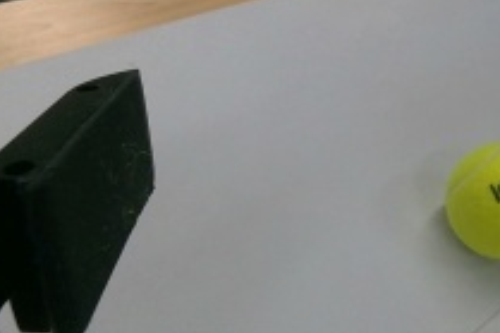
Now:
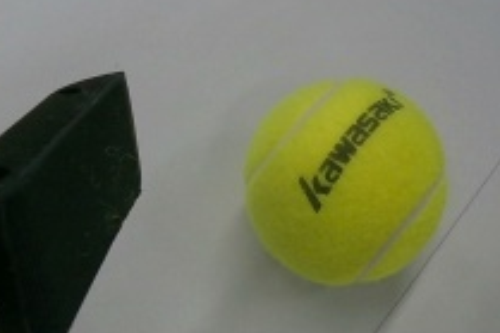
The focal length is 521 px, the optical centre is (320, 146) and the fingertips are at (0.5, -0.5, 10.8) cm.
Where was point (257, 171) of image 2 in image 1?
[461, 182]
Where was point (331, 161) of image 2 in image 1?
out of view
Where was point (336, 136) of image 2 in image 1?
out of view
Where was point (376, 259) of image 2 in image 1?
out of view
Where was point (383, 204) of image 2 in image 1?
out of view
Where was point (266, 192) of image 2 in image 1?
[468, 193]
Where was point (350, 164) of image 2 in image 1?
out of view
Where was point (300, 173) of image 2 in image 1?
[490, 182]
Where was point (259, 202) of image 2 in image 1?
[460, 199]
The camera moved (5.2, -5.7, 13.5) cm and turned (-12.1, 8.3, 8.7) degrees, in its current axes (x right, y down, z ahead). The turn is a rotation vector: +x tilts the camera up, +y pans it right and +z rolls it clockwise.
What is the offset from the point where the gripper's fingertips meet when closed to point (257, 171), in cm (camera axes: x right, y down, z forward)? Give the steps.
Same point in image 1: (461, 182)
Lens distortion: small
With the camera's turn undone = (461, 182) rotated by (12.1, -8.3, -8.7) degrees = (379, 56)
Shift in x = 379 − 257 = 122 px
Pixels from centre = 379 − 320 = 59 px
Depth = (focal length × move right − pixels from centre × move ahead) ÷ shift = (521 × 5.2 − 59 × 13.5) ÷ 122 = (2709.2 − 796.5) ÷ 122 = 1912.7 ÷ 122 = 15.7 cm
Right of the camera = (x − centre x) × depth ÷ focal length = (257 − 320) × 15.7 ÷ 521 = -1.9 cm
Down from the camera = (y − centre y) × depth ÷ focal length = (171 − 146) × 15.7 ÷ 521 = 0.8 cm
From the fingertips = (right, down, depth) − fingertips = (-1.9, 0.8, 15.7) − (0.5, -0.5, 10.8) = (-2.4, 1.3, 4.9) cm
Between the fingers? no
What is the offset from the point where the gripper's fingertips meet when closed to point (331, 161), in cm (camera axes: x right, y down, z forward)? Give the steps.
Same point in image 1: out of view, so can't triangulate
Depth by eye ≈ 13.9 cm
Right of the camera = (x − centre x) × depth ÷ focal length = (331 − 320) × 13.9 ÷ 521 = 0.3 cm
Down from the camera = (y − centre y) × depth ÷ focal length = (161 − 146) × 13.9 ÷ 521 = 0.4 cm
From the fingertips = (right, down, depth) − fingertips = (0.3, 0.4, 13.9) − (0.5, -0.5, 10.8) = (-0.2, 0.9, 3.1) cm
Between the fingers? no
